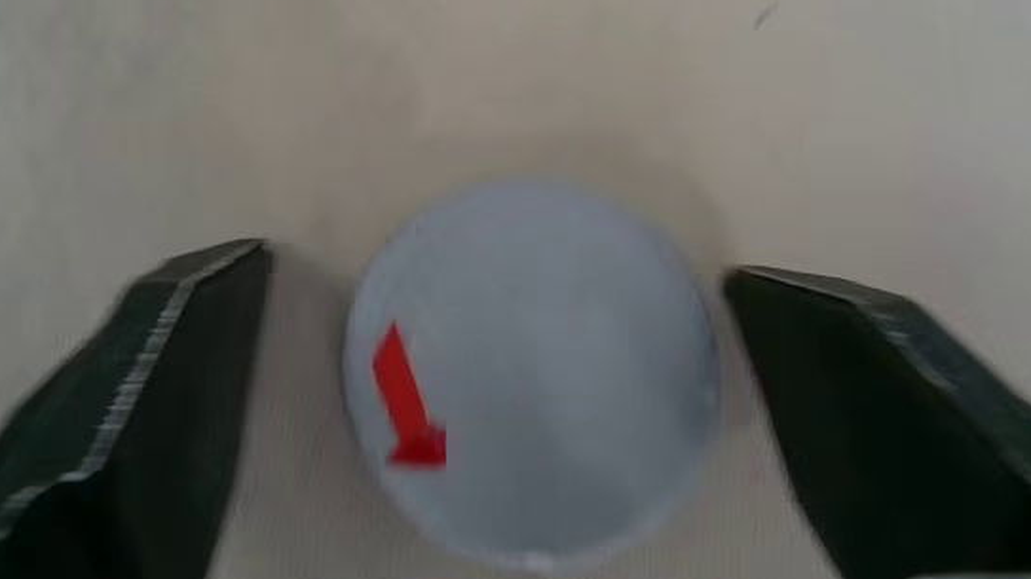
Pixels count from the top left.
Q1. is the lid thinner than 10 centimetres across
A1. Yes

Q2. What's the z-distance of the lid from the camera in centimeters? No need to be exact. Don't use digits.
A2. Nine centimetres

